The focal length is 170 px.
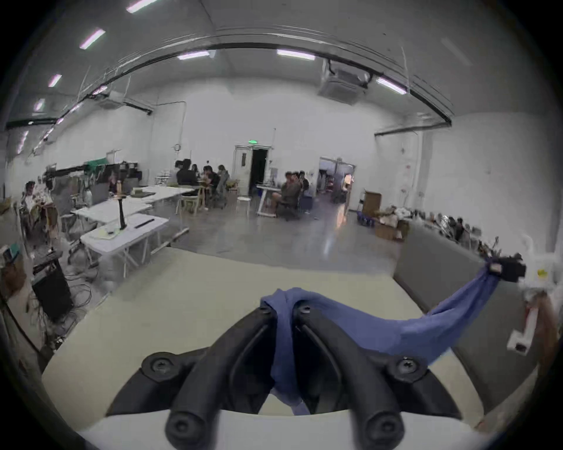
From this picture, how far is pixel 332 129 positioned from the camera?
606.6 centimetres

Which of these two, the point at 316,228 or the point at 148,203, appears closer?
the point at 148,203

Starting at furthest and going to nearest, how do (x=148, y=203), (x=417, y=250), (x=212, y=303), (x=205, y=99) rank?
(x=205, y=99), (x=148, y=203), (x=417, y=250), (x=212, y=303)

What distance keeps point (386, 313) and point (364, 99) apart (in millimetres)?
8399

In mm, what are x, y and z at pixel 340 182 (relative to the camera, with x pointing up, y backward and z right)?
(1896, -6846, 2552)

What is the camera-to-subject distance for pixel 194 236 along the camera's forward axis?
2.529 metres

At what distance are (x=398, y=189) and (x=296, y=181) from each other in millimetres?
5927

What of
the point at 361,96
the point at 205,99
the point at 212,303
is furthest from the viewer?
the point at 205,99

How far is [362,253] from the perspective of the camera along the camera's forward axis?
3.009 meters

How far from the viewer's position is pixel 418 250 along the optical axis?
3.197 ft

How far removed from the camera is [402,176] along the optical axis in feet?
21.197

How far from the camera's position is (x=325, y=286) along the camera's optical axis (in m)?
1.068

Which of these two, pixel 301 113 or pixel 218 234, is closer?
pixel 218 234

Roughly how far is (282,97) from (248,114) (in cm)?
156.6

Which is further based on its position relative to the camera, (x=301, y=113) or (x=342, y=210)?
(x=342, y=210)

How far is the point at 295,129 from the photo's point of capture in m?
6.047

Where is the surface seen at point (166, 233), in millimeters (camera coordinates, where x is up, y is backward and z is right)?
(-134, -2415, -1952)

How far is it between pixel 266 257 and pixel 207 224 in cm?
157.8

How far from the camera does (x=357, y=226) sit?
16.178 feet

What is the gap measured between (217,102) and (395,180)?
882.1 cm

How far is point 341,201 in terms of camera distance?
7.148 m

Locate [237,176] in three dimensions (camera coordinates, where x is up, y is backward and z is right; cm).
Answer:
(202.5, -659.6, -182.8)

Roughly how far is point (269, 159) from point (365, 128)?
4.537m
